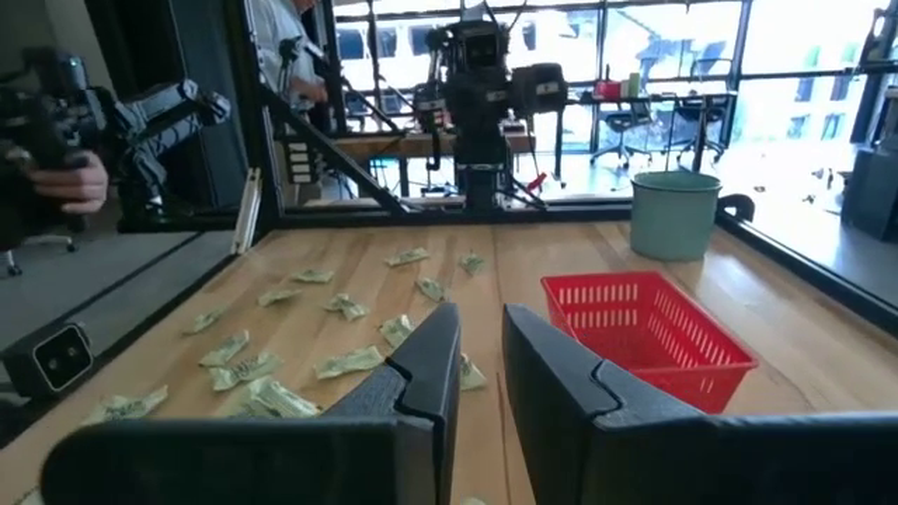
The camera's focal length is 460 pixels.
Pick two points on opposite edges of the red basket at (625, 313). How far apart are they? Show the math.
Real span ≈ 16.1 cm
Opposite edges: (572, 277), (737, 386)
Apparent span = √((737 − 572)² + (386 − 277)²) = 198 px
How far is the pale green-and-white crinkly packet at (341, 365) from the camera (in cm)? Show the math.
Real span ≈ 5.6 cm
Opposite edges: (315, 373), (379, 355)
Apparent span = √((379 − 315)² + (373 − 355)²) = 66 px
Distance = focal length × real span / apparent span = 460 × 5.6 / 66 = 39.0 cm
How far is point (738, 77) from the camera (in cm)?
384.2
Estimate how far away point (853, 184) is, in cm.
308.3
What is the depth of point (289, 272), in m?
0.607
